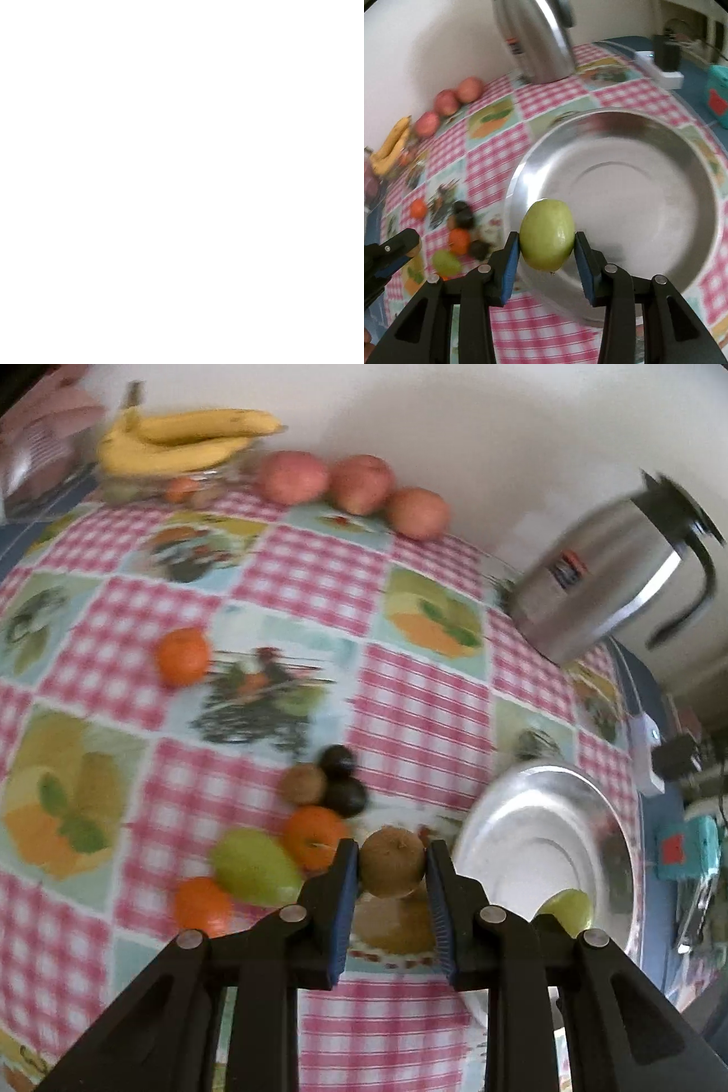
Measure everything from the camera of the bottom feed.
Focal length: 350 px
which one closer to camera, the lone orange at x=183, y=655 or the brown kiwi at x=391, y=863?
I'd say the brown kiwi.
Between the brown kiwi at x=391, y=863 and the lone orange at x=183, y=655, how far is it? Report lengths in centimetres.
Around 17.2cm, point to point.
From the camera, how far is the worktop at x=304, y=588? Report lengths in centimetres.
Depth: 27.5cm.
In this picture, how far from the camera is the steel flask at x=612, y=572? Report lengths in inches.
9.9in.
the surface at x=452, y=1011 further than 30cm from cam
No.
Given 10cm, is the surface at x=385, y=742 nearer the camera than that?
No.
